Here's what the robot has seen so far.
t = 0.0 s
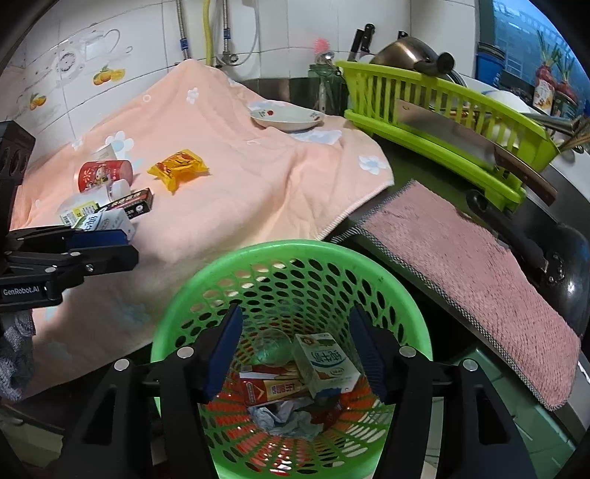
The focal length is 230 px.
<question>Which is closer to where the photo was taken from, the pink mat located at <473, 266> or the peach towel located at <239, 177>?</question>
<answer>The pink mat is nearer.</answer>
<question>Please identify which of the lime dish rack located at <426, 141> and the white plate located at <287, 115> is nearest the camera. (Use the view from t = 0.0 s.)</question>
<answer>The nearer one is the lime dish rack.</answer>
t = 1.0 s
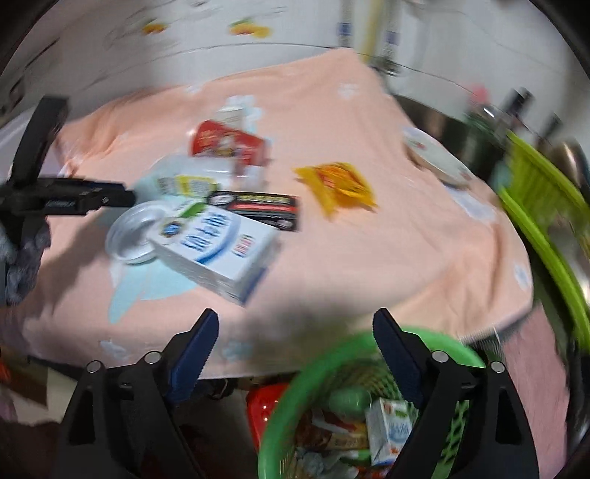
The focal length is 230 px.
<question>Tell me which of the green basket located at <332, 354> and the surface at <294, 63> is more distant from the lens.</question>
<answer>The surface at <294, 63> is more distant.</answer>
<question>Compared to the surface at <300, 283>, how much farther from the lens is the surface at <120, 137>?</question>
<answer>22.2 cm more distance.</answer>
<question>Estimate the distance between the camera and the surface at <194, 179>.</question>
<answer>26.8 cm, roughly.</answer>
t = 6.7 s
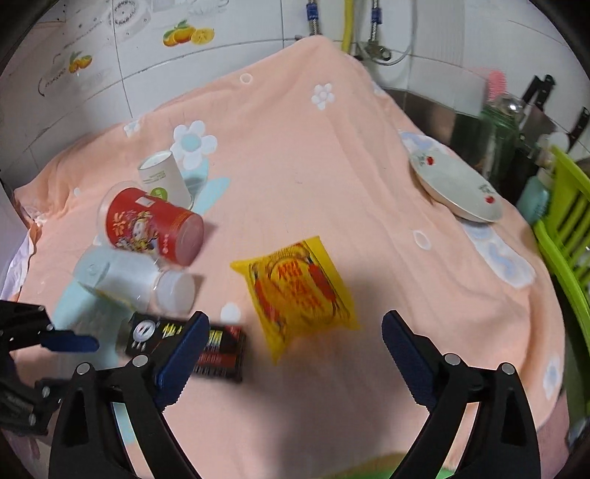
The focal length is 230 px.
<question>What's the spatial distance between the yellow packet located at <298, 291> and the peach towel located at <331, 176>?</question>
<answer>Straight line: 19.8 cm.</answer>
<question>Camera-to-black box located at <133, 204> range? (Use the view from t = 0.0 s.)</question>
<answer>26.2 cm from the camera.</answer>
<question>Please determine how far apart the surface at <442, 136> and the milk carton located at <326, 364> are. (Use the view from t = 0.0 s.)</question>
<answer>Looks like 39.9 cm.</answer>
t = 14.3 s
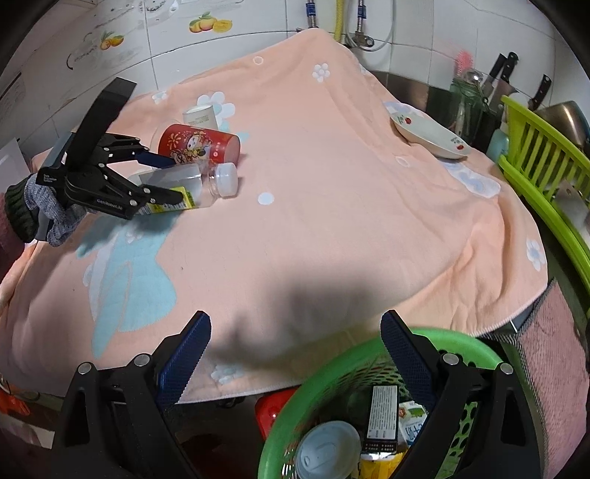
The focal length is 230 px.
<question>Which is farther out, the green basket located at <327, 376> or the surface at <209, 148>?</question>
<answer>The more distant is the surface at <209, 148>.</answer>
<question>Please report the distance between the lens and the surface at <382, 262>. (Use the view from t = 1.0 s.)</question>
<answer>Around 22.6 cm.</answer>
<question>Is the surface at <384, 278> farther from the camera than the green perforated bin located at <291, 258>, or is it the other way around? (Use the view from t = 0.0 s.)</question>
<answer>The farther one is the green perforated bin located at <291, 258>.</answer>
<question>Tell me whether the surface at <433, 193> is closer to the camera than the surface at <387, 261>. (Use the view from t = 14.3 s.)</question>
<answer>No.</answer>
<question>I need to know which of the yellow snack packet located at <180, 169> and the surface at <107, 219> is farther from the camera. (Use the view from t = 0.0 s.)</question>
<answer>The yellow snack packet located at <180, 169> is the farther one.</answer>
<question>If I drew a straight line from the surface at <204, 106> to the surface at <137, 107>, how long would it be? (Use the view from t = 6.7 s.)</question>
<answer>About 15.5 cm.</answer>
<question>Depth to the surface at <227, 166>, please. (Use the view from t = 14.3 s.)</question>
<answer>Maybe 24.6 cm.</answer>
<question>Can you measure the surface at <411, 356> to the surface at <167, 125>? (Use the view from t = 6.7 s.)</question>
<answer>Roughly 48.0 cm in a straight line.</answer>
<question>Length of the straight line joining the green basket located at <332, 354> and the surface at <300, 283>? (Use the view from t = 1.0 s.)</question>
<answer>I'd say 7.5 cm.</answer>
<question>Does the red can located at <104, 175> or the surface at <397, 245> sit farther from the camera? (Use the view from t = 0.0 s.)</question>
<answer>Looks like the red can located at <104, 175>.</answer>
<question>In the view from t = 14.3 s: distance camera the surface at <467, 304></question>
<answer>That's 18.8 cm.</answer>
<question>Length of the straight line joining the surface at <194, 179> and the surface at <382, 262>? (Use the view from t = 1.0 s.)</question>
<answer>About 24.4 cm apart.</answer>
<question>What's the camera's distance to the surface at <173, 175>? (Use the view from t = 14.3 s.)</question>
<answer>Maybe 24.6 cm.</answer>
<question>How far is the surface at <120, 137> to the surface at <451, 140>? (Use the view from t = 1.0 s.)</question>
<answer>About 90.7 cm, straight-line.</answer>
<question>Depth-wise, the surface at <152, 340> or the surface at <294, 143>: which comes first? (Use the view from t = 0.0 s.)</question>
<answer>The surface at <152, 340> is closer to the camera.</answer>
